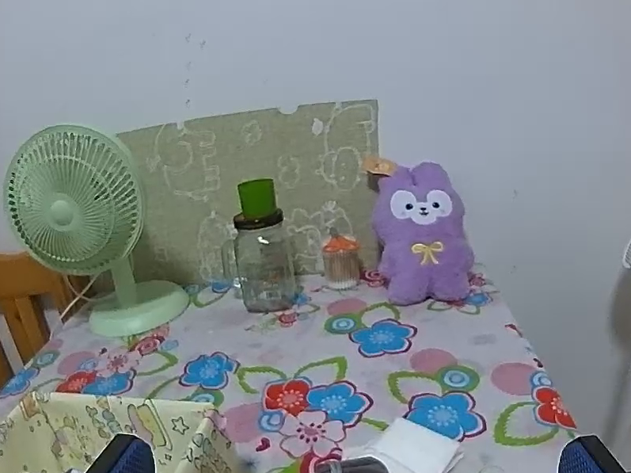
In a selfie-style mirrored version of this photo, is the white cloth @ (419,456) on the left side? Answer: Yes
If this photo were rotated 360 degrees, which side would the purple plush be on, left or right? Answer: Right
